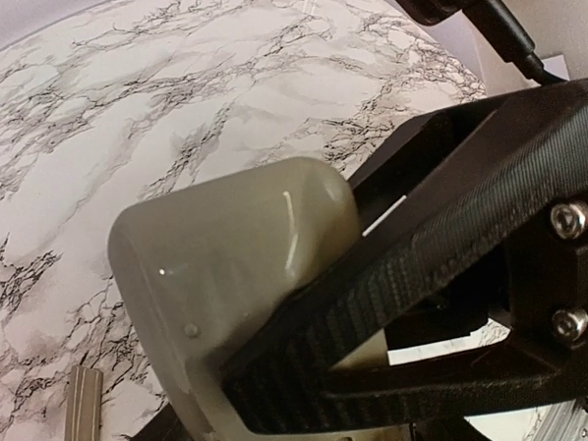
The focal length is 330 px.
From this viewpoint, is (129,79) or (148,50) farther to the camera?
(148,50)

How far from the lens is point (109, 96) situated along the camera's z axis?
27.0cm

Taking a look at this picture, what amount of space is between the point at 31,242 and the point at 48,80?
187 millimetres

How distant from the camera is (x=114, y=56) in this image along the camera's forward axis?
293 millimetres

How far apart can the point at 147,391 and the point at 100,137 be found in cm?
20.8

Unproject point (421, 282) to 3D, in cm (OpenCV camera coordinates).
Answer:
(1.8, 0.9, 4.4)

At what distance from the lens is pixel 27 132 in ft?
0.776

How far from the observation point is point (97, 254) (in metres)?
0.211

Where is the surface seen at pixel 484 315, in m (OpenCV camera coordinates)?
(0.060, 0.030, 0.090)

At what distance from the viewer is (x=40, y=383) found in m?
0.163

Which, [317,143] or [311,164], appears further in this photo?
[317,143]

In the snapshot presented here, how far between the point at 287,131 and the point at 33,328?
263 mm

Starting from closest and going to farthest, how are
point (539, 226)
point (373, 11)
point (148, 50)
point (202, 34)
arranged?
point (539, 226) → point (148, 50) → point (202, 34) → point (373, 11)

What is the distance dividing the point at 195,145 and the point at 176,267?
0.769ft

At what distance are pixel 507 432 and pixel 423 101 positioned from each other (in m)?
0.362

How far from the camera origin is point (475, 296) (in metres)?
0.088

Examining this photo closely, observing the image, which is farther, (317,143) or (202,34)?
(202,34)

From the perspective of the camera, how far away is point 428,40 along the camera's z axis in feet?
1.413

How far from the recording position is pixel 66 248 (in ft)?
0.680

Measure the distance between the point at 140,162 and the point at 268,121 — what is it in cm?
11.9

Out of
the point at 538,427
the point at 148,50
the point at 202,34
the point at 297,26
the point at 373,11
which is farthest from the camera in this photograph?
the point at 373,11

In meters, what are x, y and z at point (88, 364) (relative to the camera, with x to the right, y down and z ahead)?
(-0.138, 0.096, 0.179)

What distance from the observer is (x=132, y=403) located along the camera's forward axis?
0.577 ft
